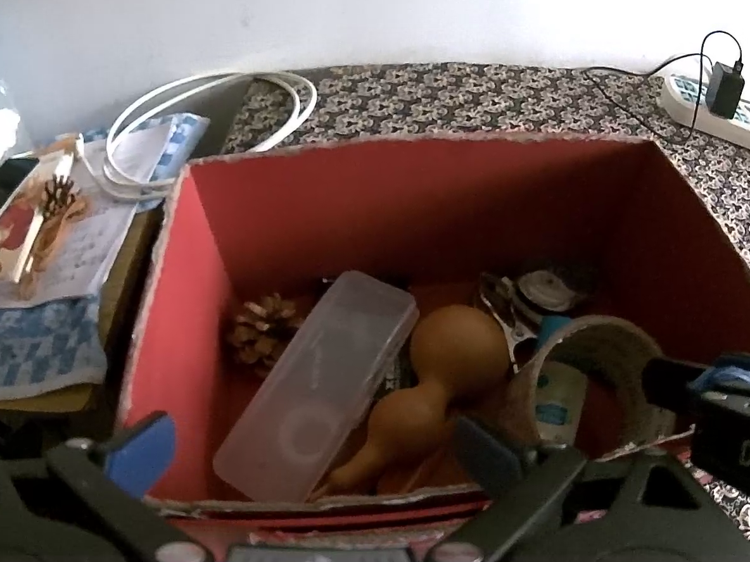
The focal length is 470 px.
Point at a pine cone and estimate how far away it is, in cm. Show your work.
Position in the image: (263, 326)
Opposite edges: (240, 363), (282, 299)
Apparent size = √((282 − 240)² + (363 − 299)²) = 77 px
True size ≈ 4.6 cm
Depth = focal length × true size ÷ apparent size = 470 × 4.6 ÷ 77 = 28.1 cm
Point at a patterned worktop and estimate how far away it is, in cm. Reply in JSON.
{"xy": [497, 98], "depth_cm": 49.0}
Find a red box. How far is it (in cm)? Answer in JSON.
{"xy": [434, 212], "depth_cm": 27.5}
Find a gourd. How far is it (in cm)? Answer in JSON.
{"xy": [434, 383], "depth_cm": 24.2}
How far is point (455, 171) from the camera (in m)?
0.252
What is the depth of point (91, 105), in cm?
59.9
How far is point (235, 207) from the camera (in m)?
0.266
